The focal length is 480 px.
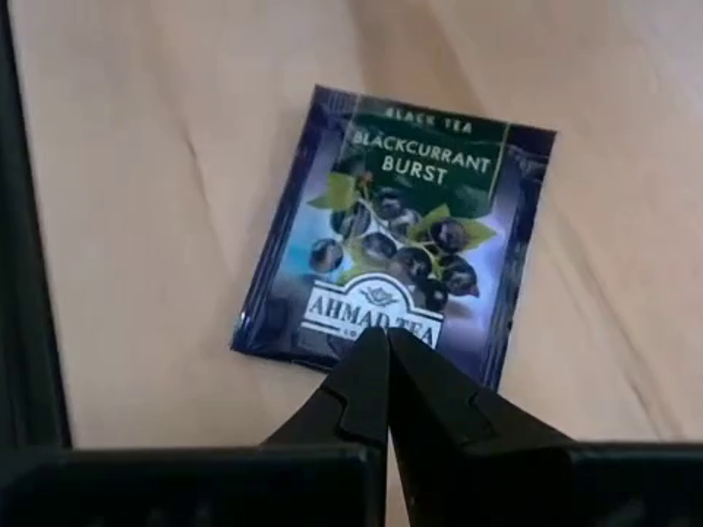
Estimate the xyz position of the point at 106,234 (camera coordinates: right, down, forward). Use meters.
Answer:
(-0.070, -0.008, 0.135)

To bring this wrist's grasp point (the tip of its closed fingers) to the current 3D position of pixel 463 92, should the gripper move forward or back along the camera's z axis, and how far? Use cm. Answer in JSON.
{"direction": "forward", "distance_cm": 2.6}

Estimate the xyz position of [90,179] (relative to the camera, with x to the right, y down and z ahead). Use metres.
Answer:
(-0.078, -0.025, 0.141)

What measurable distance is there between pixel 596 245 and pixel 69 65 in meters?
0.169

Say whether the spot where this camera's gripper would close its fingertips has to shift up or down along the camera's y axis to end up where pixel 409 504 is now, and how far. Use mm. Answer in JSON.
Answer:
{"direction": "down", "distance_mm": 25}

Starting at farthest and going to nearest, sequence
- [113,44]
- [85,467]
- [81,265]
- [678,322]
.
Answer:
[113,44] > [81,265] > [678,322] > [85,467]

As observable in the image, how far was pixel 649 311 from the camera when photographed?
4.48 inches

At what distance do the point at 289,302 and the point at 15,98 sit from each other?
118mm

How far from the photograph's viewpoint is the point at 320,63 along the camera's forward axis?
0.144 metres

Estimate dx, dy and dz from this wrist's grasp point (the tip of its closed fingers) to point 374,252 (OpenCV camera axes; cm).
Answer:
(-0.4, -2.2, 1.1)

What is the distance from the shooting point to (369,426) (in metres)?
0.063

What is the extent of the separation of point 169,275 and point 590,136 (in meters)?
0.119

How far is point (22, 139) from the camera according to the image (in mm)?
148

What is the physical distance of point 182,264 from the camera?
13.0cm

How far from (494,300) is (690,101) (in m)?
0.078

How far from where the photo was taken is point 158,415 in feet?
0.391

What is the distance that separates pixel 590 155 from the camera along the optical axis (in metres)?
0.126

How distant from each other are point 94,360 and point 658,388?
139mm

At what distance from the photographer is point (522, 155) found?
0.407 feet

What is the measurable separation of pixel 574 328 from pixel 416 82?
80 mm

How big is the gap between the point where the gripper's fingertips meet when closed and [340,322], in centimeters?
1.4

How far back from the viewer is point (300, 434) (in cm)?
6.1

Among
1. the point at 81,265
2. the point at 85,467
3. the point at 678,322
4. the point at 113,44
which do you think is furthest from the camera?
the point at 113,44

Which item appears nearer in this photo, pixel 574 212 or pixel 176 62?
pixel 574 212

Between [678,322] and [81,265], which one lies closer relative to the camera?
[678,322]

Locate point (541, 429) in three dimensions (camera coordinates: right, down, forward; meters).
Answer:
(0.025, 0.022, 0.064)
